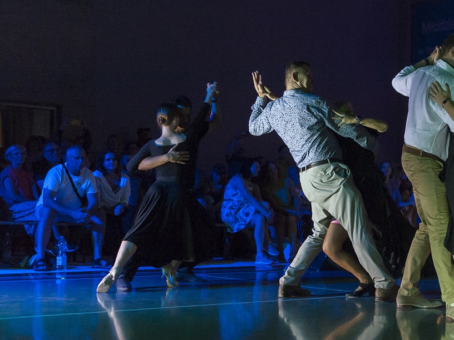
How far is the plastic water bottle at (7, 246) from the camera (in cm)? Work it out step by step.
Edges: (7, 232), (6, 264)
Real size: about 35.6 cm
Size in pixels = sqrt((7 - 6)^2 + (264 - 232)^2) = 32 px
Focal length: about 740 px
Distance = focal length * real size / size in pixels = 740 * 35.6 / 32 = 823.2 cm
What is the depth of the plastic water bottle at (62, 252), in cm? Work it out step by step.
Edges: (62, 236), (61, 269)
Real size: about 34.6 cm
Size in pixels = sqrt((62 - 61)^2 + (269 - 236)^2) = 33 px
Distance = focal length * real size / size in pixels = 740 * 34.6 / 33 = 775.9 cm
